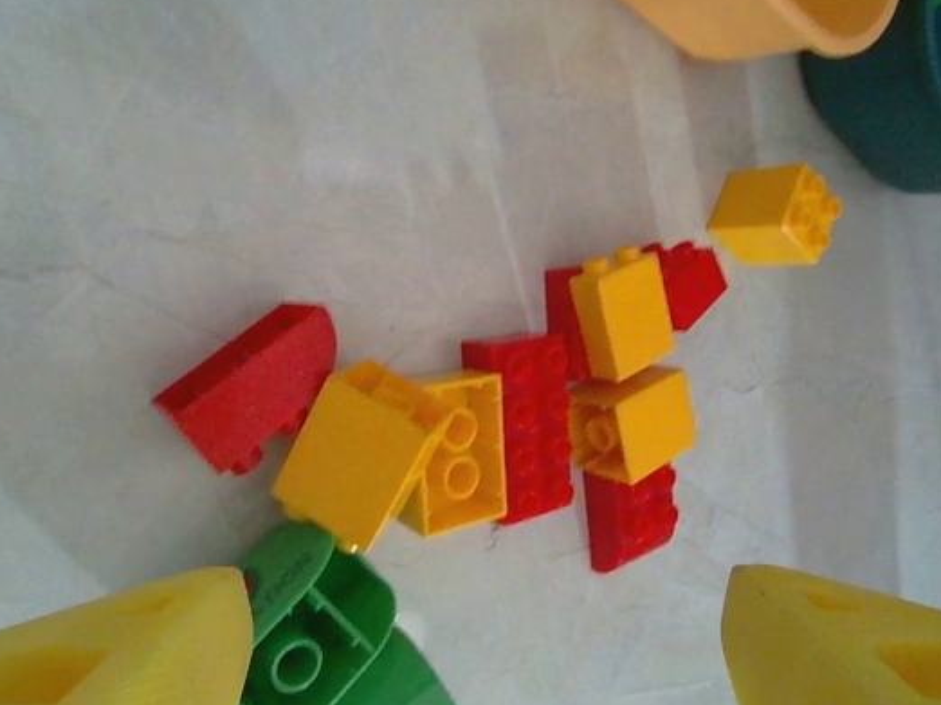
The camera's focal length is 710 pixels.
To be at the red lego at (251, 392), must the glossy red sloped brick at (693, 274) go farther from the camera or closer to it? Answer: Closer
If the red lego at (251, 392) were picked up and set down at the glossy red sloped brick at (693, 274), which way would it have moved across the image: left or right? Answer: Right
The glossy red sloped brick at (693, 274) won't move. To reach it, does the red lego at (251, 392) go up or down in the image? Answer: Up
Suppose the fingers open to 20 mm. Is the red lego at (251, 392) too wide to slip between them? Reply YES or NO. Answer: YES
